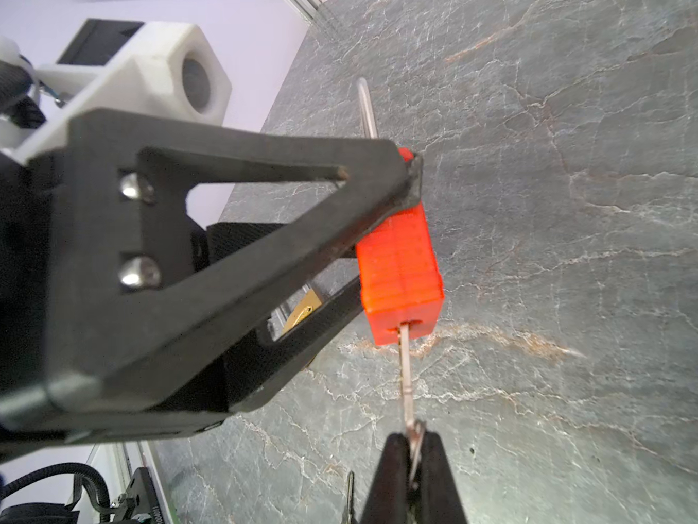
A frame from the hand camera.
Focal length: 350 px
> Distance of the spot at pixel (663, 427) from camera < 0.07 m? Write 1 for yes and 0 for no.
0
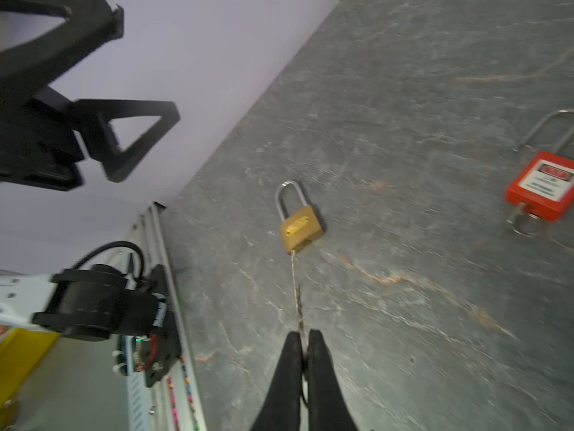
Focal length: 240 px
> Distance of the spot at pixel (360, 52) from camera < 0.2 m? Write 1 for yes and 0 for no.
0
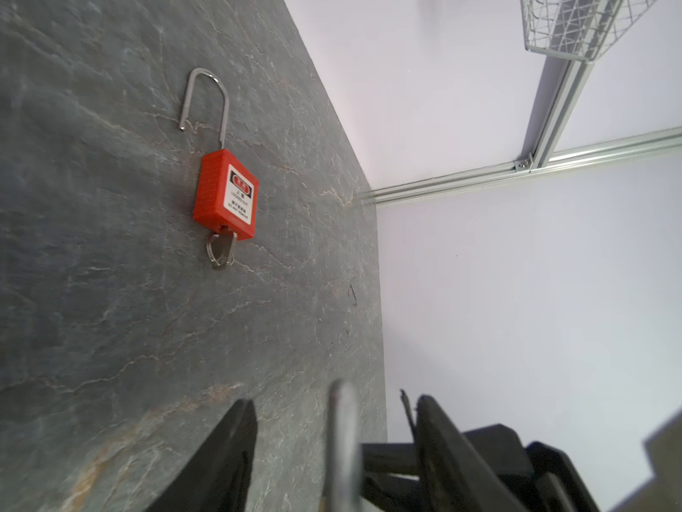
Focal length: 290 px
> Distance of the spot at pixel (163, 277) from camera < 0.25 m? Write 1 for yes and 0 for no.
1
